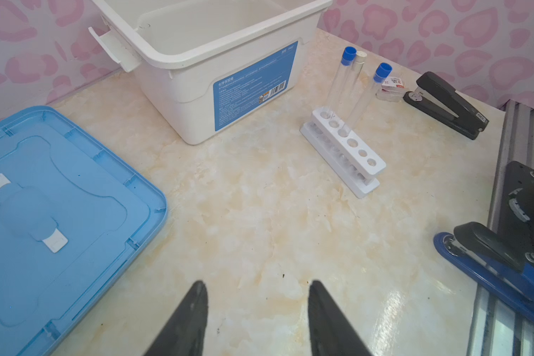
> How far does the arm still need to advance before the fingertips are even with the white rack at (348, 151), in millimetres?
270 mm
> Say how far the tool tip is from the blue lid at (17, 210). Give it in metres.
0.395 m
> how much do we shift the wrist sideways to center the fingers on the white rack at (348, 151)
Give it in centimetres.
14.8 cm right
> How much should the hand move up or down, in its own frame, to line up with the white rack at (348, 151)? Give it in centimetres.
7.0 cm down
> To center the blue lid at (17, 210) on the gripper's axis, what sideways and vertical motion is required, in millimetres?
320 mm left, 117 mm down
